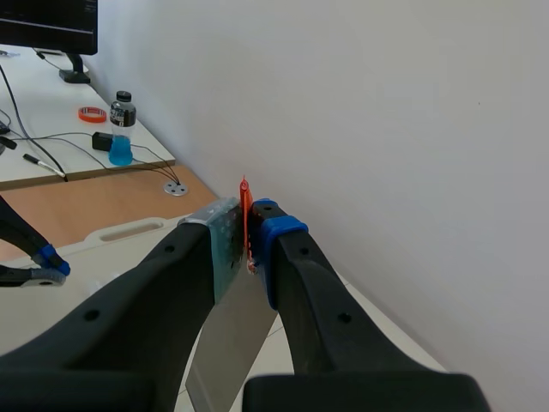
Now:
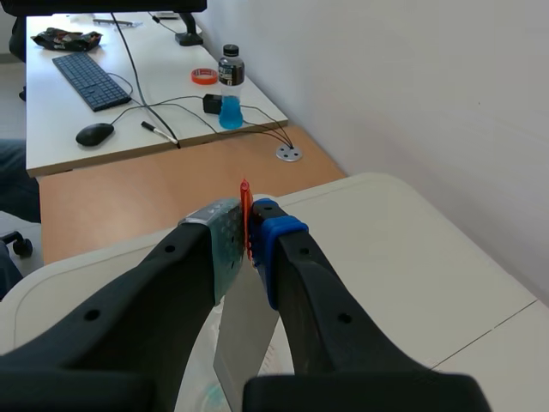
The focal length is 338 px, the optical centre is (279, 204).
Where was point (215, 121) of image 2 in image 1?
[105, 157]
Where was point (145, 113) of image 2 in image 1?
[27, 146]
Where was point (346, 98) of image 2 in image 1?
[226, 144]
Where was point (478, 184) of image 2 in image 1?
[320, 212]
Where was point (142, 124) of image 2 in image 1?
[25, 156]
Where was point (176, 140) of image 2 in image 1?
[63, 173]
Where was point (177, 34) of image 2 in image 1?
[61, 71]
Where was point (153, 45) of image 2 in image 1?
[34, 79]
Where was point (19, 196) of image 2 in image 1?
out of view
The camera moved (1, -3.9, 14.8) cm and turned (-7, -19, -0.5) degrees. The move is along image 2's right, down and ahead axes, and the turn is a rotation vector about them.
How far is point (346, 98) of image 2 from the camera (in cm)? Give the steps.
Same point in image 1: (226, 144)
Lens distortion: small
Without the rotation = (226, 144) rotated by (7, 19, 0.5) degrees = (340, 100)
Shift in x = 340 - 346 = -6 px, too small to triangulate
Depth by eye ≈ 80.5 cm
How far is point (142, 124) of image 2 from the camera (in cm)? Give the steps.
Same point in image 1: (25, 156)
Lens distortion: too large to triangulate
Depth by eye ≈ 93.3 cm
